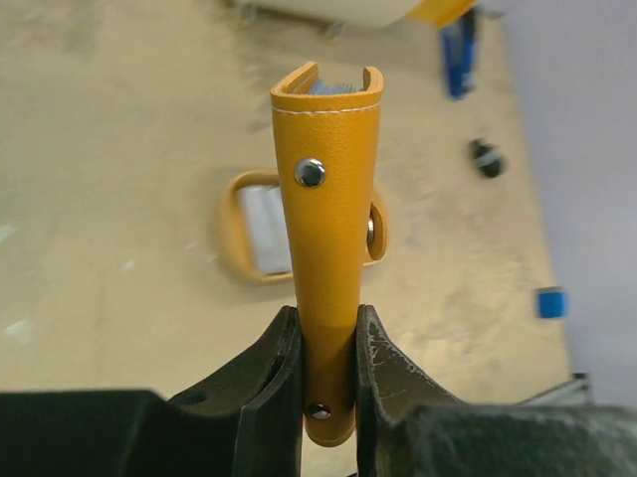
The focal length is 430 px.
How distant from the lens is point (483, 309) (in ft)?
2.006

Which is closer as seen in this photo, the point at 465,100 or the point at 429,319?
the point at 429,319

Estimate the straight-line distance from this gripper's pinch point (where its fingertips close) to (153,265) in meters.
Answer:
0.268

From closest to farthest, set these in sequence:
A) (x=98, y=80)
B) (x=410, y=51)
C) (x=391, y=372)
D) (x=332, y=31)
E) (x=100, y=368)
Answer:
(x=391, y=372), (x=100, y=368), (x=98, y=80), (x=332, y=31), (x=410, y=51)

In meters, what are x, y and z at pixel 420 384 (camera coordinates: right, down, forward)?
(0.019, 0.028, 0.079)

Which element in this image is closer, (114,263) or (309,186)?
(309,186)

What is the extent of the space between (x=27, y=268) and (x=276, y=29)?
1.182 ft

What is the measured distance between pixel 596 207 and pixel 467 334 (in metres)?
0.356

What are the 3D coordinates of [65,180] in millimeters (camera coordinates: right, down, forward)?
(-198, -46, 352)

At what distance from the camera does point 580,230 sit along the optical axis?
72.4cm

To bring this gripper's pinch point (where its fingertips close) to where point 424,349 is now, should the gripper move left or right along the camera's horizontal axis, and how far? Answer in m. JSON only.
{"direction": "right", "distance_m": 0.129}

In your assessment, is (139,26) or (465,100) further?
(465,100)

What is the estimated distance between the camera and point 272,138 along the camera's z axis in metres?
0.469

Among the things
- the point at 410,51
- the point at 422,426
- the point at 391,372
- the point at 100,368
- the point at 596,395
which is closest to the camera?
the point at 422,426

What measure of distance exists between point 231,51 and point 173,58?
0.065 m

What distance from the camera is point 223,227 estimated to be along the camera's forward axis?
412 millimetres

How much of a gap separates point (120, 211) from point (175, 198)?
0.047 metres

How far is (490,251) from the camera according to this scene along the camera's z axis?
2.144ft

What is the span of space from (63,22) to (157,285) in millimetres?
235

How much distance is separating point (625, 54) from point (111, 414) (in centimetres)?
89.3

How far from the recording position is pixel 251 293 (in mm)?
418

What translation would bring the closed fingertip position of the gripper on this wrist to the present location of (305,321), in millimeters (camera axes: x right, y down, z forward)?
(-9, -5, -36)

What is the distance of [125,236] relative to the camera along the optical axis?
0.368 m

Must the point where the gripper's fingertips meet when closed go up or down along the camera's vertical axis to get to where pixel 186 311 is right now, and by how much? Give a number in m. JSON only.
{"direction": "down", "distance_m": 0.037}

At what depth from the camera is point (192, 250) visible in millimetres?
395

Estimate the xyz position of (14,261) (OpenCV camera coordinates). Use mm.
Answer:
(-217, 17, 324)

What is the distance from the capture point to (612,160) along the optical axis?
2.245ft
